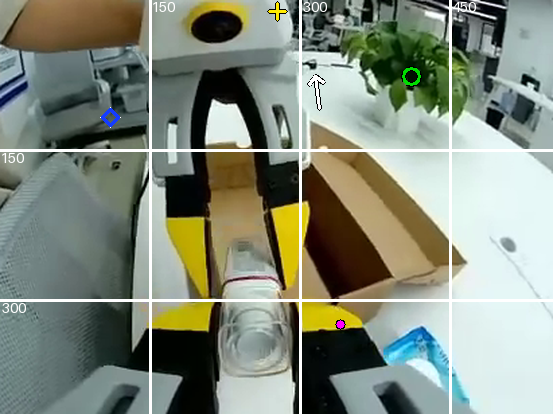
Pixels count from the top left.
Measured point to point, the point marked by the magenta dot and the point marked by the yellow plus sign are 12.4 centimetres apart.
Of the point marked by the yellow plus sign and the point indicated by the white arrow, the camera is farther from the point indicated by the white arrow.
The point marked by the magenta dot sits 8.9 centimetres from the camera.
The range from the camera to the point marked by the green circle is 56.5 centimetres.
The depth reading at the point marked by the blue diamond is 201.3 centimetres.
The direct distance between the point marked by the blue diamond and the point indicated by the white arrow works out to 181.4 centimetres.
